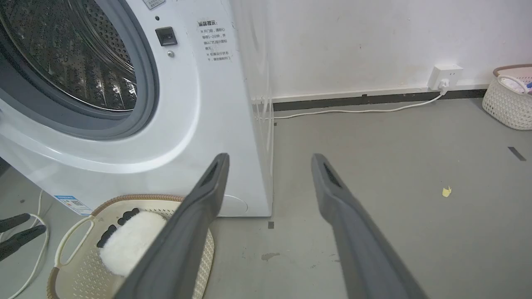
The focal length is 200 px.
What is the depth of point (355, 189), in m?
0.631
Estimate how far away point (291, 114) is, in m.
0.923
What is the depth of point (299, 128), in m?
0.854
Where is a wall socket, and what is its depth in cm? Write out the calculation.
Location: (447, 72)
Edge pixels: (429, 77), (460, 77)
Span in the image = 460 - 429 = 31 px
Physical span ≈ 11.6 cm
Distance from the camera = focal length · physical span / span in the image = 200 · 11.6 / 31 = 74.8 cm
